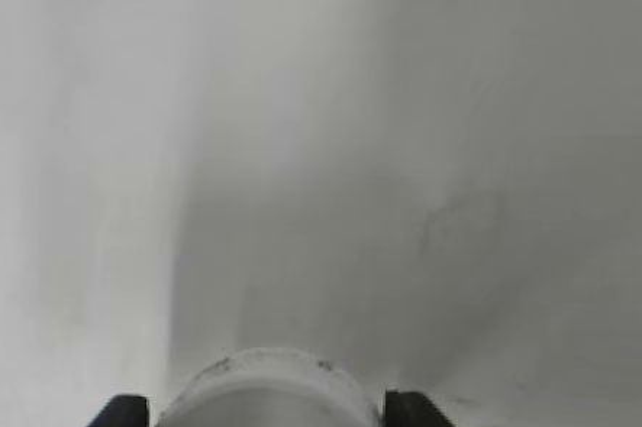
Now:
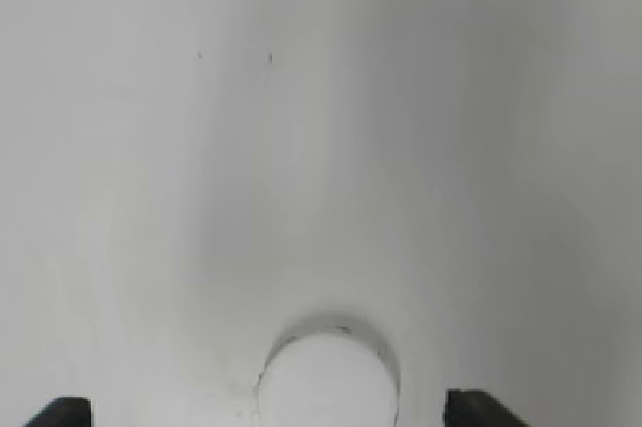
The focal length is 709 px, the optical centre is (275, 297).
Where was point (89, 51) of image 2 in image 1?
out of view
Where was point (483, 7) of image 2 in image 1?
out of view
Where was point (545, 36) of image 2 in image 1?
out of view
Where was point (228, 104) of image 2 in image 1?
out of view
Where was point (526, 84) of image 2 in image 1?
out of view
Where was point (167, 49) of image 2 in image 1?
out of view
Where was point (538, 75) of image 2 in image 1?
out of view
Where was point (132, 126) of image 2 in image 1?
out of view
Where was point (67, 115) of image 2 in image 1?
out of view
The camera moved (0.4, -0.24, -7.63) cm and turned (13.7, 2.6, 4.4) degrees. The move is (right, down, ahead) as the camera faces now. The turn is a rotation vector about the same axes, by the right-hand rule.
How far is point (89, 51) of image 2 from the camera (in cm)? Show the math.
Same point in image 1: out of view, so can't triangulate
Depth by eye: about 20.2 cm
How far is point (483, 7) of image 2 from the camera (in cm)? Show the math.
Same point in image 1: out of view, so can't triangulate
Depth by eye: about 18.7 cm
